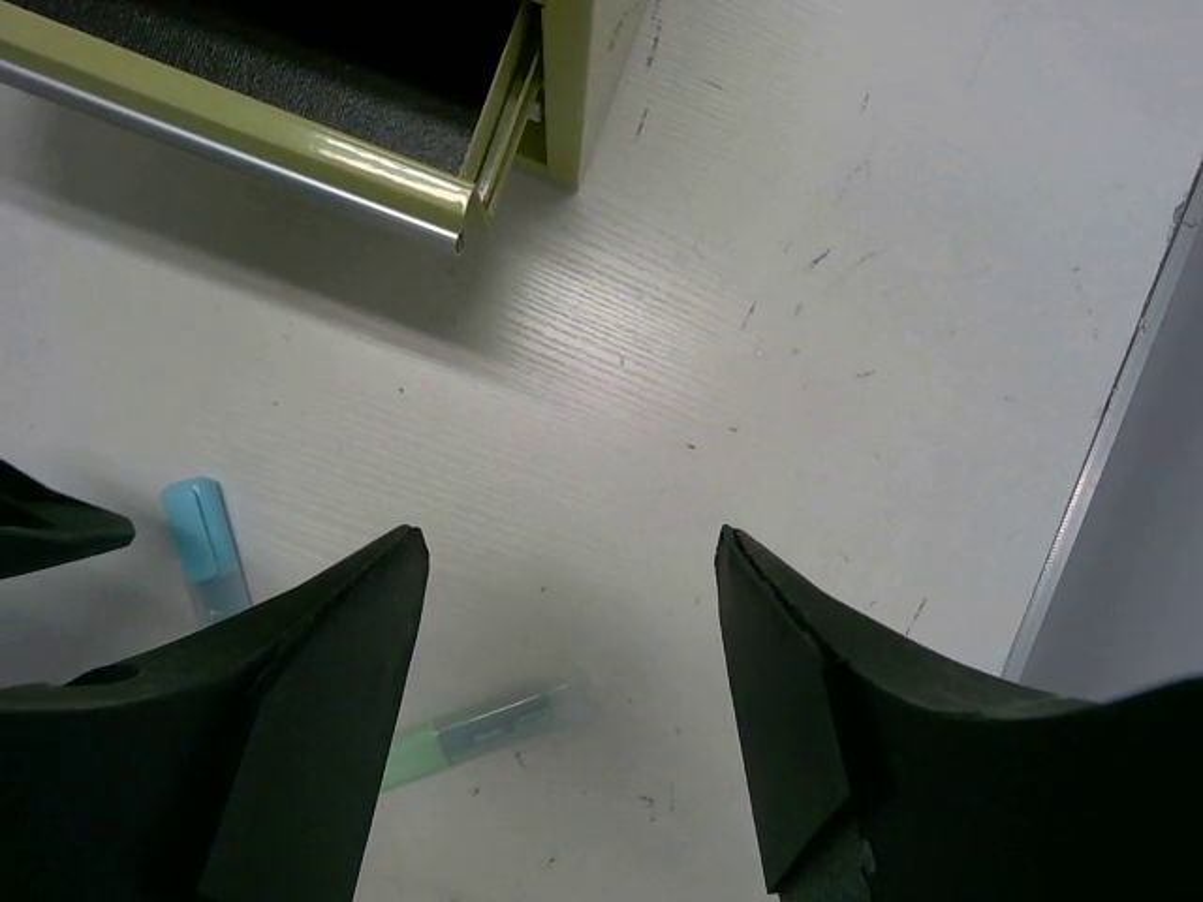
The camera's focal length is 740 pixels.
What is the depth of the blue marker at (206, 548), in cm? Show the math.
Real size ≈ 2.3 cm
Opposite edges: (182, 556), (234, 541)
Size in the image = √((234 - 182)² + (556 - 541)²) = 54 px
Depth = focal length × real size / size in the image = 740 × 2.3 / 54 = 31.5 cm
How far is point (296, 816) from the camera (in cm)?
8.7
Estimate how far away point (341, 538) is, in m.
0.35
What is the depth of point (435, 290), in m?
0.34
